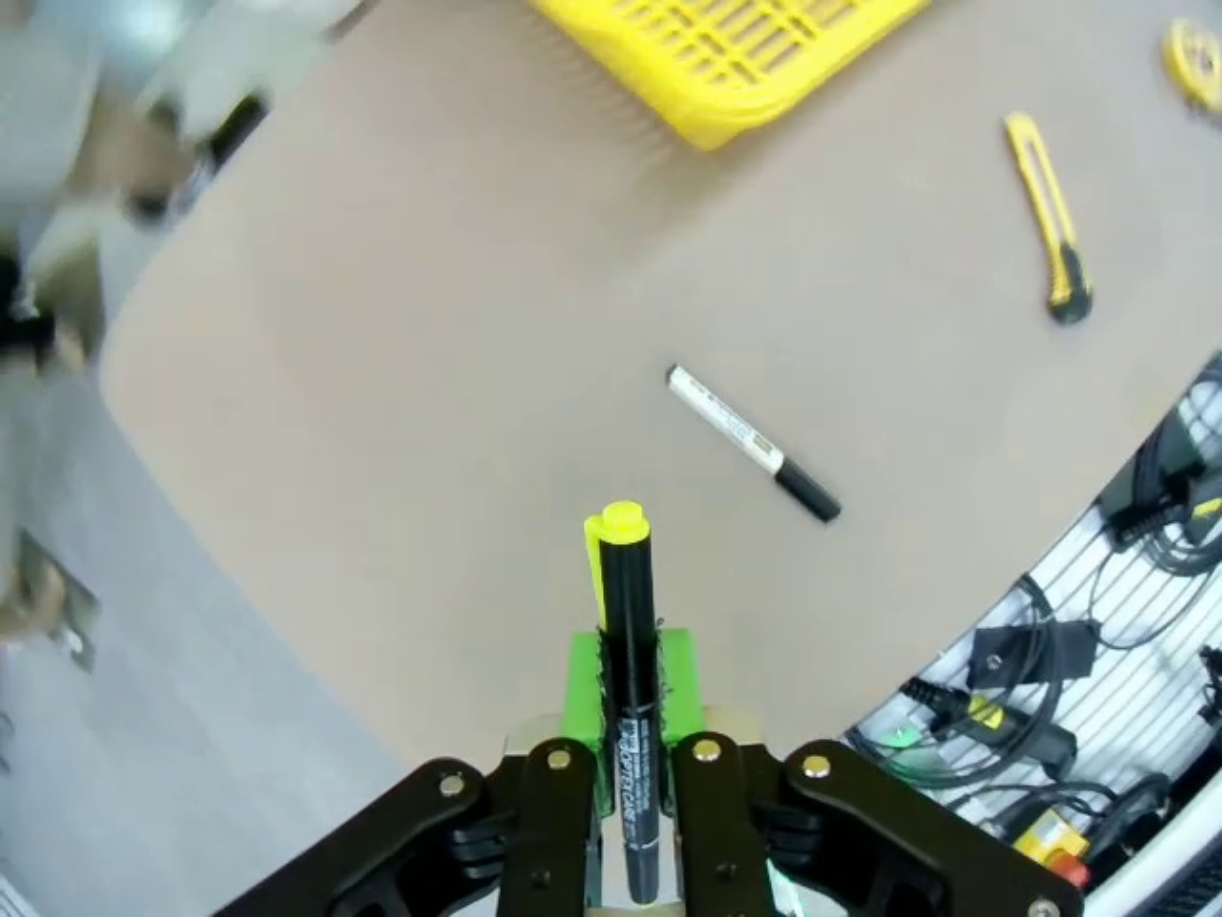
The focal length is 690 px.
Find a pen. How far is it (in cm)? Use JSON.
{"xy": [795, 482], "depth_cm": 41.7}
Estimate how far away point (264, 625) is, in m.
1.46
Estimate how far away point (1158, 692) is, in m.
0.57
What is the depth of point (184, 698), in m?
1.52
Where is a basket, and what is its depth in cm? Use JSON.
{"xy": [680, 65], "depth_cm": 21.2}
